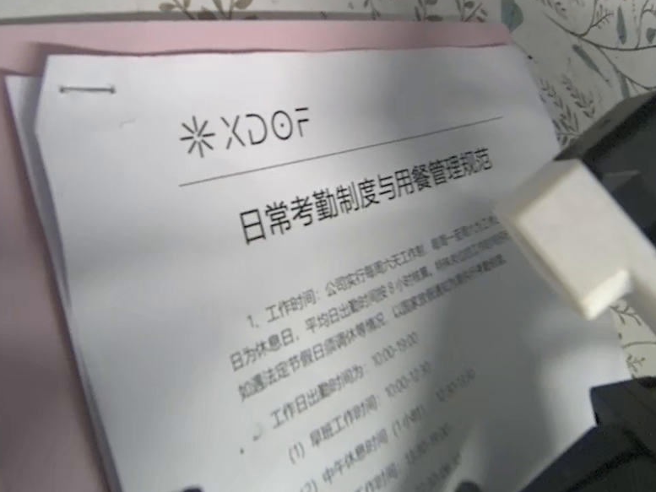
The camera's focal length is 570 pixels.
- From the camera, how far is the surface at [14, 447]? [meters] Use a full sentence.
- In this image, the depth of the surface at [14, 447] is roughly 0.111 meters.
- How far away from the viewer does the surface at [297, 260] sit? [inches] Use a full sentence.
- The surface at [297, 260] appears at a camera distance of 6.2 inches.
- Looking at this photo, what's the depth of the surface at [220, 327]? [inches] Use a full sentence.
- Along the camera's viewing axis, the surface at [220, 327] is 5.5 inches out.
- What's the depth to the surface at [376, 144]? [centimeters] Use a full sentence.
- The estimated depth of the surface at [376, 144] from the camera is 18.8 centimeters.
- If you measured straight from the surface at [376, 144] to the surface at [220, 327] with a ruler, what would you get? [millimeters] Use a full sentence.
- The distance of the surface at [376, 144] from the surface at [220, 327] is about 81 millimeters.
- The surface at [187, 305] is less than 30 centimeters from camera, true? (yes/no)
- yes
